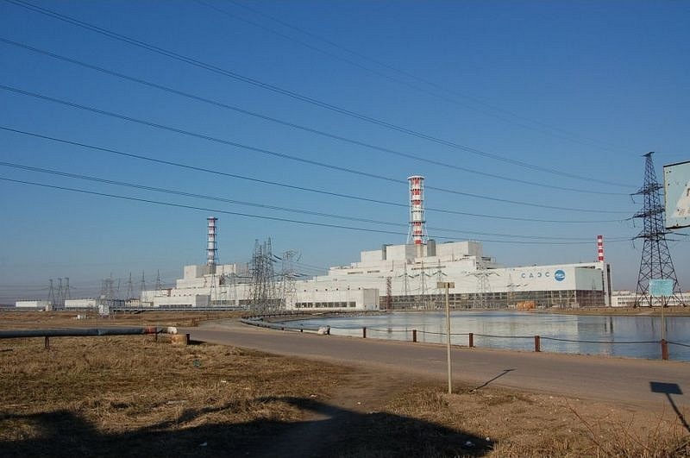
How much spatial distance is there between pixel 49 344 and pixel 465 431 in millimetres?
22623

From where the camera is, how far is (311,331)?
44844 mm

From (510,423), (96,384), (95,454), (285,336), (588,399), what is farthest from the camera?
(285,336)

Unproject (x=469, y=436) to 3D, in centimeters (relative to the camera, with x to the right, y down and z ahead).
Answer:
(198, 329, 916)

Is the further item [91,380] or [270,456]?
[91,380]

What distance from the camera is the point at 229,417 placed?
34.1 ft

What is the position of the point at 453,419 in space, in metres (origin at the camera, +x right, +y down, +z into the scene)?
(1.93, 3.40, 10.30)

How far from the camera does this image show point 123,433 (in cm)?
923

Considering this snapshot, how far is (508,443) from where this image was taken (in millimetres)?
8469

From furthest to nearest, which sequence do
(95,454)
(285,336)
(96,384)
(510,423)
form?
(285,336), (96,384), (510,423), (95,454)

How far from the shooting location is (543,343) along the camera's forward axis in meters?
34.2

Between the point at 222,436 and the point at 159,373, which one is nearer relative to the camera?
the point at 222,436

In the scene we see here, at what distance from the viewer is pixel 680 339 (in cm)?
3712

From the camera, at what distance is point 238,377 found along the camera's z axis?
16484 millimetres

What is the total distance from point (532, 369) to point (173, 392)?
1105 cm

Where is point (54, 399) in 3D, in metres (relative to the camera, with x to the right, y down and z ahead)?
(-6.15, 3.62, 12.22)

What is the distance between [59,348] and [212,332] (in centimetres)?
1816

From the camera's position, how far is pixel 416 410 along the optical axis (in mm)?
11156

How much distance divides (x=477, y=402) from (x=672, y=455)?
4.98 metres

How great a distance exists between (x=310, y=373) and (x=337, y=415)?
22.5ft

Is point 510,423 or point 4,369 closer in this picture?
point 510,423

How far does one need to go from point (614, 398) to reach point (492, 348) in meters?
13.9

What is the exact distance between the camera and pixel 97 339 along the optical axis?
30.9 meters
